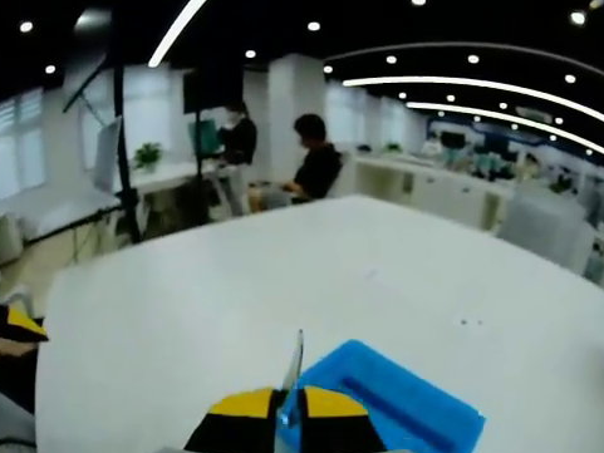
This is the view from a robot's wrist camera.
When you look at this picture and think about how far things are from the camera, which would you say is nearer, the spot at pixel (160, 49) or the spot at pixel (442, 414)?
That would be the spot at pixel (442, 414).
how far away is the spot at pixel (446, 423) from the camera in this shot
169 millimetres.
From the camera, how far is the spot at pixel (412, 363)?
The depth is 281 millimetres.
